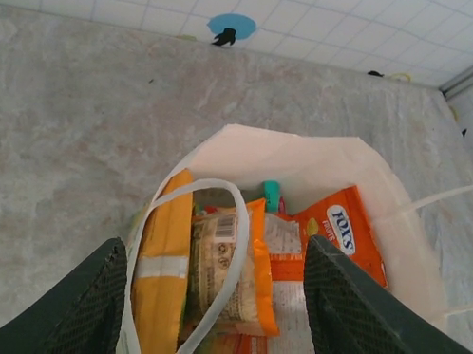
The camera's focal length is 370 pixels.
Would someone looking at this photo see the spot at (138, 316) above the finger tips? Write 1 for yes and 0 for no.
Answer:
0
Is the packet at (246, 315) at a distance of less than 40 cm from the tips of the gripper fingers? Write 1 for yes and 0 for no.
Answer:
1
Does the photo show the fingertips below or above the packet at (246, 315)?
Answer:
above
